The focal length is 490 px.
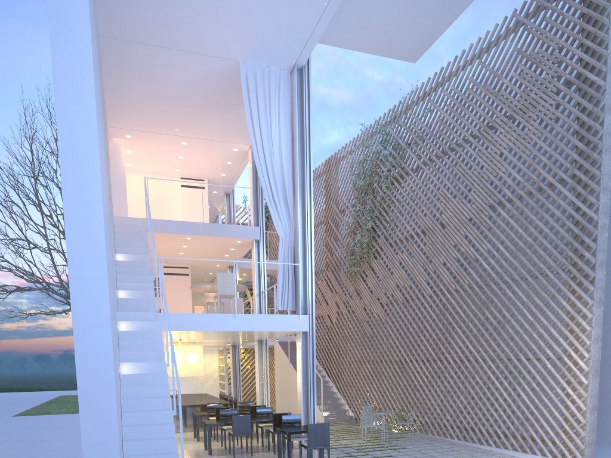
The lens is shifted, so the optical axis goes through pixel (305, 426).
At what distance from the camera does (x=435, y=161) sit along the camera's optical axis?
220 inches

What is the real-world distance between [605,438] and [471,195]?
2911mm

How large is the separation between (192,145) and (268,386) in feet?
10.7

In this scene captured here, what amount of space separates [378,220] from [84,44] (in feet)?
16.1

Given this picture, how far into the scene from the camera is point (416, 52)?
16.0ft

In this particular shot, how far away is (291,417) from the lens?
4716mm

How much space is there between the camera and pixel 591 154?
13.1 ft

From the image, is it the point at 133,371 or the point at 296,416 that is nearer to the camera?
the point at 133,371

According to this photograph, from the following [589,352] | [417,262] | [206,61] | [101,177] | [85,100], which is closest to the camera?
[85,100]

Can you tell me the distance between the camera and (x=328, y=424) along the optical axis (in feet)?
13.3

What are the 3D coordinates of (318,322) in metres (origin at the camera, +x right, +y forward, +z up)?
(0.23, 8.58, 1.81)

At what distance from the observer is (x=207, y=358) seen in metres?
10.3

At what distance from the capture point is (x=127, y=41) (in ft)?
14.1

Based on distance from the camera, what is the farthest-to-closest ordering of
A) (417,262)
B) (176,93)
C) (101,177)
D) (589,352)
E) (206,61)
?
(417,262) → (176,93) → (206,61) → (589,352) → (101,177)

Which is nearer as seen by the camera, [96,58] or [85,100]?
[85,100]

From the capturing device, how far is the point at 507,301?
191 inches

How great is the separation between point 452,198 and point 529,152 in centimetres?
101

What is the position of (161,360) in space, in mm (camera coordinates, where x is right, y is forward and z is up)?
(-1219, 4152, 557)

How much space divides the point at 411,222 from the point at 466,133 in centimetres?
113

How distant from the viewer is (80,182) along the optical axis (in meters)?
2.55

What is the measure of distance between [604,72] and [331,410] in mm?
4909

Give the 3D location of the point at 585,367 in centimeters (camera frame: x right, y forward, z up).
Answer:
(238, 416, 50)

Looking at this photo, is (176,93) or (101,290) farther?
(176,93)
